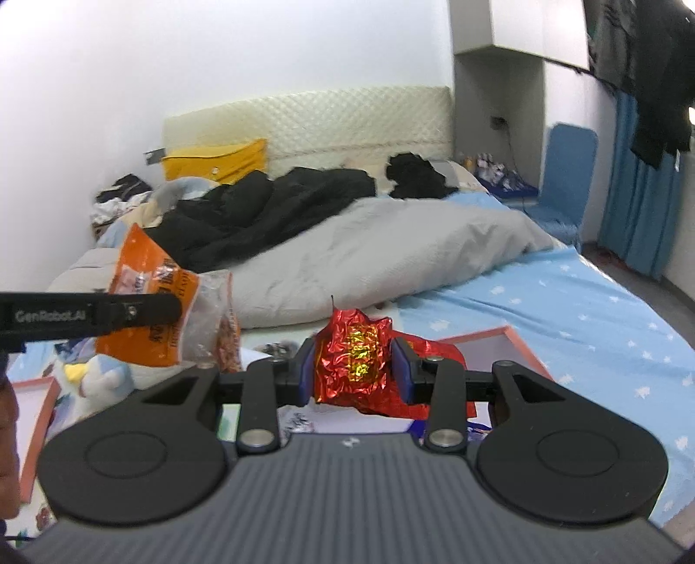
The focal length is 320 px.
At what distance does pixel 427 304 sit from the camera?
2.261 ft

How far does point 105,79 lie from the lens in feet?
4.713

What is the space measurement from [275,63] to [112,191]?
128.7cm

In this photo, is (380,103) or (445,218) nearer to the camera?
(445,218)

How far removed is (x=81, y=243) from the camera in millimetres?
1376

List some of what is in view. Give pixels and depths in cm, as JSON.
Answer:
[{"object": "crinkled red foil snack packet", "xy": [354, 362], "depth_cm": 13.5}, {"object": "box", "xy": [495, 347], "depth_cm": 44.6}]

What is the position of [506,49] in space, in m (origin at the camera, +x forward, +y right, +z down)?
(1.268, 0.826, -1.172)

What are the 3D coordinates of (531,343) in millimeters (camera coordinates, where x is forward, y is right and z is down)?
(540, 348, 141)

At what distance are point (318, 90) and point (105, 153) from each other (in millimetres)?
1487

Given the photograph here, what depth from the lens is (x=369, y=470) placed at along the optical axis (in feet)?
0.158

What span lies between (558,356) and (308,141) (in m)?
1.720

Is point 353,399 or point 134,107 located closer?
point 353,399

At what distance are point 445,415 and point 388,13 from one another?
7.293ft

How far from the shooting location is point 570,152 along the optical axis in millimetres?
1356

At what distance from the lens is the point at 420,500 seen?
0.040 meters

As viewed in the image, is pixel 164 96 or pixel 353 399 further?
pixel 164 96

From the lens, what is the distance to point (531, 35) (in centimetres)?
120.0

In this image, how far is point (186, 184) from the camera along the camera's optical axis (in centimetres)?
135.9
